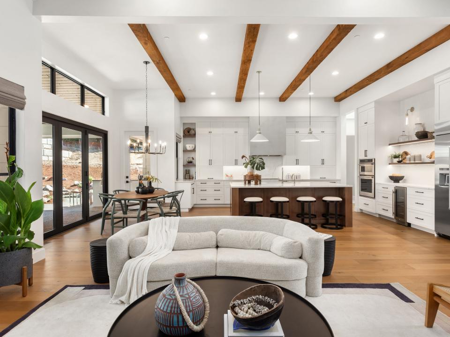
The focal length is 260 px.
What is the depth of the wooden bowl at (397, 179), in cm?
582.6
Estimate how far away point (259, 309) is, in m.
1.290
